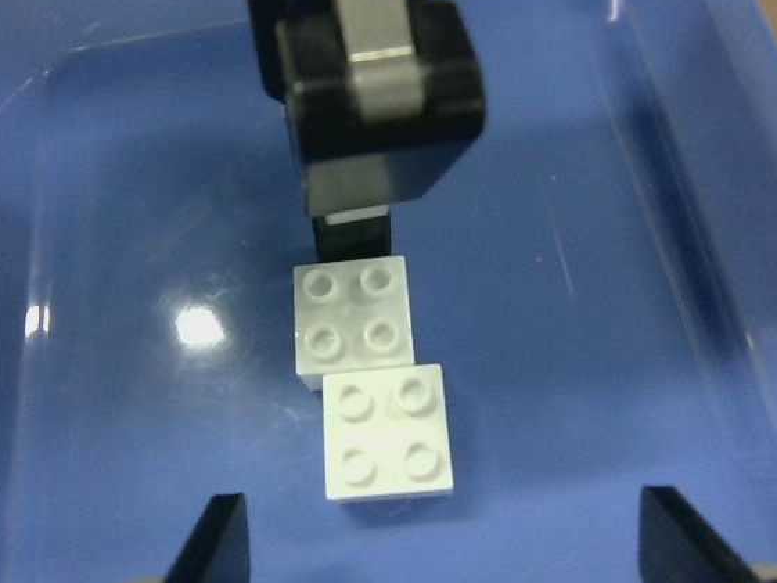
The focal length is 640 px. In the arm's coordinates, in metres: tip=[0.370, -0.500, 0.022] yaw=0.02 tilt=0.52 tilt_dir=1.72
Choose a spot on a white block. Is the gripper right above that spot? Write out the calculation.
White block: pixel (387, 449)
Where the gripper would land: (441, 513)
Gap right in the picture ≈ -0.013 m
Gap up in the picture ≈ 0.014 m
Picture right, in the arm's axes = (cos(yaw), sin(yaw)) = (cos(0.02), sin(0.02)) = (1.000, 0.020)
Picture up, in the arm's axes = (-sin(yaw), cos(yaw)) = (-0.020, 1.000)
Move = gap right × picture right + gap up × picture up = -0.013 × (1.000, 0.020) + 0.014 × (-0.020, 1.000) = (-0.013, 0.014) m
New position = tip + move = (0.370, -0.500) + (-0.013, 0.014) = (0.357, -0.486) m
Length of the move = √((-0.013)² + 0.014²) = 0.019 m
Lined up (within 0.02 m)? 0.019 < 0.02, so yes
